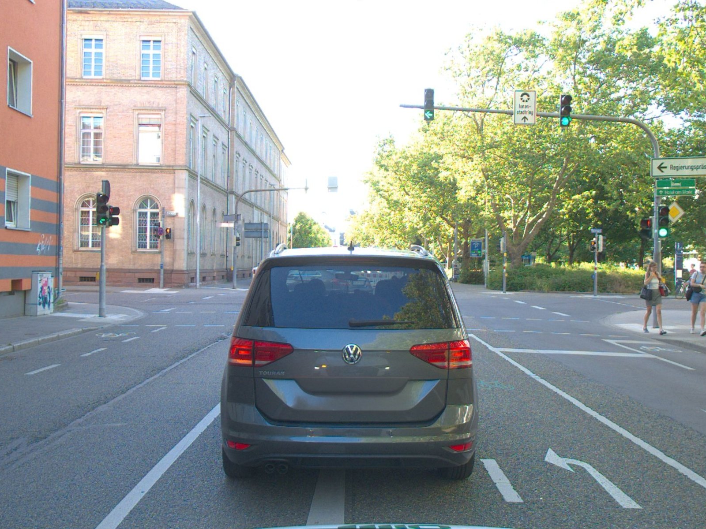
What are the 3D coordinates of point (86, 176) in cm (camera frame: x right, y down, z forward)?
(-1376, -430, 3679)

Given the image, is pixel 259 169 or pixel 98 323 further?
pixel 259 169

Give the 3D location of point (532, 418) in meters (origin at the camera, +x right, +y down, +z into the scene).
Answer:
(1.79, 1.46, 7.12)

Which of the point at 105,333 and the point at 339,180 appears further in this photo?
the point at 339,180

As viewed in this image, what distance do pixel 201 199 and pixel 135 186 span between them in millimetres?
4701

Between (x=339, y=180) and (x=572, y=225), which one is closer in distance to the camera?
(x=339, y=180)

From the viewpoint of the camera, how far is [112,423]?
6823mm

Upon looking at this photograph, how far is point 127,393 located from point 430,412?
5.27m

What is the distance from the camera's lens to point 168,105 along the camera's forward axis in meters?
36.8

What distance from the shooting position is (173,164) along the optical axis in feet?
121

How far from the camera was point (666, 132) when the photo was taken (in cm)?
4640

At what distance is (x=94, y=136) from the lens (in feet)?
122

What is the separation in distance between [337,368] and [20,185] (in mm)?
16272

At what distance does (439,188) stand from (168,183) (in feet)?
87.1

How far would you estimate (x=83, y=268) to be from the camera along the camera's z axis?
3683cm

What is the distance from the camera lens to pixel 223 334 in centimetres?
1535

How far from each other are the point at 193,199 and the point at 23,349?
2657cm

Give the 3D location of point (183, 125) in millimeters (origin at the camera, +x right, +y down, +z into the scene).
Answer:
(-8761, -6826, 36795)

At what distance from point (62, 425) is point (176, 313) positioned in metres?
14.3

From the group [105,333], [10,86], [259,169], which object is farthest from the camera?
[259,169]

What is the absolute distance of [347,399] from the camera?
4276 millimetres

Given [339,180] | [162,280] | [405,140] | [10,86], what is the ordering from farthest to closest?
[405,140], [339,180], [162,280], [10,86]

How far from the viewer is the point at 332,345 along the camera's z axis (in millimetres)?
4349
